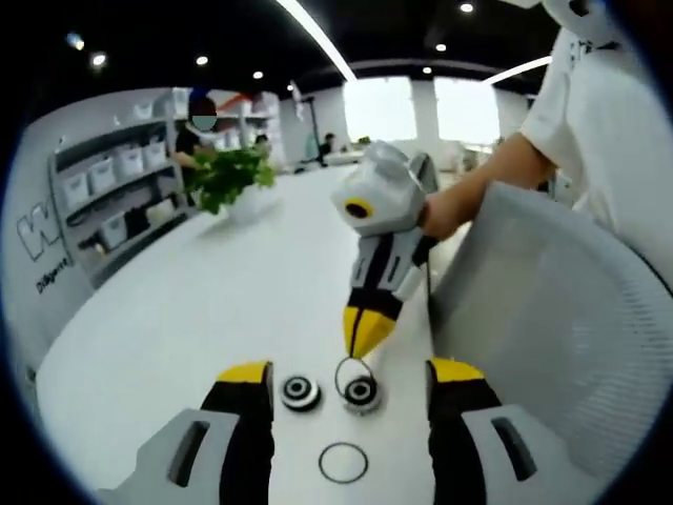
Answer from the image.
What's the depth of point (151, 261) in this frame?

The camera is 619 millimeters from point (151, 261).

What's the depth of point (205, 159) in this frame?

The camera is 656 millimeters from point (205, 159).

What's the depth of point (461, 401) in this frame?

The camera is 62 millimeters from point (461, 401).

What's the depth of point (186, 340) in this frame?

The camera is 286 millimeters from point (186, 340).

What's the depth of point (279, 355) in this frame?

The camera is 260 millimeters from point (279, 355).

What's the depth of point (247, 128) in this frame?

The camera is 3026 millimeters from point (247, 128).

